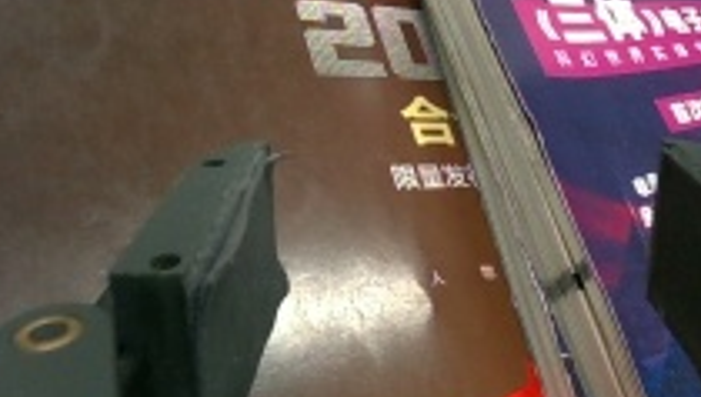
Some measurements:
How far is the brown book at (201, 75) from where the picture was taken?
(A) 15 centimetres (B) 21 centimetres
A
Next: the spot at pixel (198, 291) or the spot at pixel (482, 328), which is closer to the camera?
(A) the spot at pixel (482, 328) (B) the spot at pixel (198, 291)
B
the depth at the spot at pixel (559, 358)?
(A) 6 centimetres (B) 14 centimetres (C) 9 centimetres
B
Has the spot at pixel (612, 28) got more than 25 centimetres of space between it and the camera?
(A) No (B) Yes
A
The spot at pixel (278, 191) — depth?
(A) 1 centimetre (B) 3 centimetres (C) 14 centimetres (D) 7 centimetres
C
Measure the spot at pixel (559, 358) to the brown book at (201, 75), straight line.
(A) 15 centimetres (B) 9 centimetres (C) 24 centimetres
B
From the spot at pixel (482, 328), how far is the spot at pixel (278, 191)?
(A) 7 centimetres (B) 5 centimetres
B
